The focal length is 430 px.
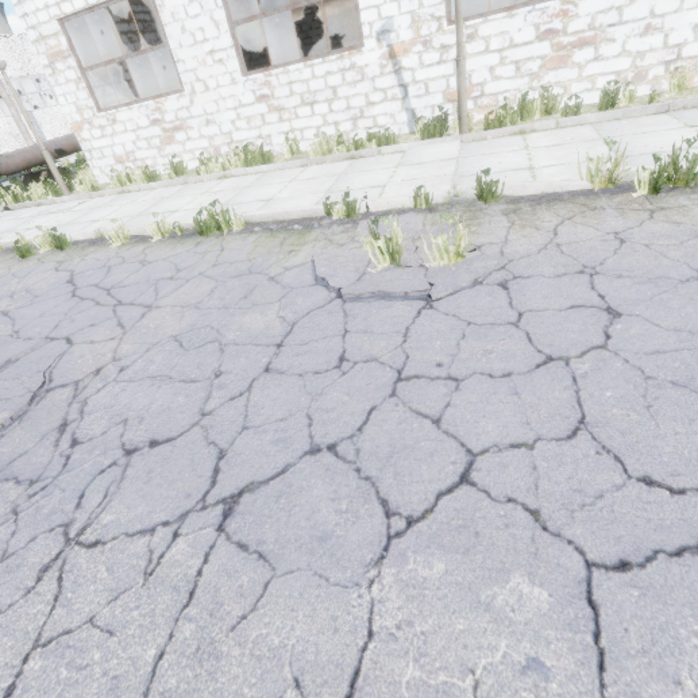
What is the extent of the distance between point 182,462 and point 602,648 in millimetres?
2197

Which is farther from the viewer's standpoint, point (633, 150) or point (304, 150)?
point (304, 150)

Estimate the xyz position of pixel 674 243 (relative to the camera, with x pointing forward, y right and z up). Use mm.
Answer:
(3733, 2663, 887)

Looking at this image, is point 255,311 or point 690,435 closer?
point 690,435

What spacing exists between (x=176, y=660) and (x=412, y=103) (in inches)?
385

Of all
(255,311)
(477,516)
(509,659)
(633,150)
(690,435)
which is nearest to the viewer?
(509,659)

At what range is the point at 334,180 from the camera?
24.1ft

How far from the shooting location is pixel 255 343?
3.62 metres

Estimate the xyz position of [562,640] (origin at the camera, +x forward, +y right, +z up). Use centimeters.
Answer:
(171, 76, -104)

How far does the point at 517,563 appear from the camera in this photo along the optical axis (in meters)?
1.93

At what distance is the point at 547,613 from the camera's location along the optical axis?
1.78m

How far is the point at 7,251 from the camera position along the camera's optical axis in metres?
7.69

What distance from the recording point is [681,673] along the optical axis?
5.23 feet

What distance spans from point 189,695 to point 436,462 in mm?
1465

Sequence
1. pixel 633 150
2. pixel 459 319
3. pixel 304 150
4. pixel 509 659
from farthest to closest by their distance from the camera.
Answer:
pixel 304 150 → pixel 633 150 → pixel 459 319 → pixel 509 659

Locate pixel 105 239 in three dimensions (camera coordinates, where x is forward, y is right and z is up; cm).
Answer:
(707, -423, 191)

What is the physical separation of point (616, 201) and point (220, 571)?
16.1 ft

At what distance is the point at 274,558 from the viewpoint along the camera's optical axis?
2103 mm

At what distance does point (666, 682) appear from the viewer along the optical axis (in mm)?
1581

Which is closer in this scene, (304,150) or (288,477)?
(288,477)

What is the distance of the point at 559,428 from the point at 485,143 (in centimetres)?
643

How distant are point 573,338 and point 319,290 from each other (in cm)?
218

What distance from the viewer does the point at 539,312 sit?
329 centimetres
